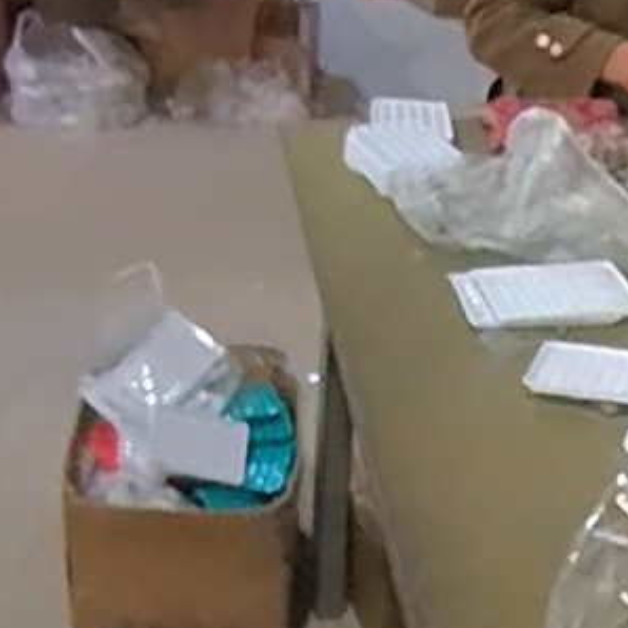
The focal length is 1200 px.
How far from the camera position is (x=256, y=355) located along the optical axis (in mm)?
1746

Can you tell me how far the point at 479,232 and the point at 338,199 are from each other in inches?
8.94

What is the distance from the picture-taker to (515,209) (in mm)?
1103

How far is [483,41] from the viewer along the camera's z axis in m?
1.661

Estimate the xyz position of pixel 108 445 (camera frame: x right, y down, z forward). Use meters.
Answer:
(-0.262, 0.168, 1.541)

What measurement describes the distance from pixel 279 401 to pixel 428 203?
0.639 meters

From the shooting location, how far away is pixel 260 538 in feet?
4.912

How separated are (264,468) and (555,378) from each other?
824mm

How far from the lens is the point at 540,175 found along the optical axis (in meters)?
1.104

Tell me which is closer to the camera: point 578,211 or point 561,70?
point 578,211

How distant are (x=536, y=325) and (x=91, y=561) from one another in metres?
0.762

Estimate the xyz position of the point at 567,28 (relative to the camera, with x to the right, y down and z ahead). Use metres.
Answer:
(0.343, -0.385, 1.602)

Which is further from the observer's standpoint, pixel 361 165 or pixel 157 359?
pixel 157 359

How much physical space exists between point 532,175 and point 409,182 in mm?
149

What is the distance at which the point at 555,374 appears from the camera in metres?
0.899

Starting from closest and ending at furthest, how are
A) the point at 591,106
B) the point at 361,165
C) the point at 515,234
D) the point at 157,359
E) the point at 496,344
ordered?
the point at 496,344, the point at 515,234, the point at 361,165, the point at 591,106, the point at 157,359

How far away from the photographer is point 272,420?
5.651 feet

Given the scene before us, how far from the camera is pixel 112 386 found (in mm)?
1637

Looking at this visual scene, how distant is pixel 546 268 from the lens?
3.487 ft

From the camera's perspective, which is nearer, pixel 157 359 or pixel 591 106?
pixel 591 106

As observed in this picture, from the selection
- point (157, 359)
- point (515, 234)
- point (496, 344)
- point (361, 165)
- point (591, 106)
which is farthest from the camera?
point (157, 359)

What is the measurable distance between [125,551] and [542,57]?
0.853m

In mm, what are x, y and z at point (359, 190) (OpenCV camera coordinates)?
(50, -135, 1306)
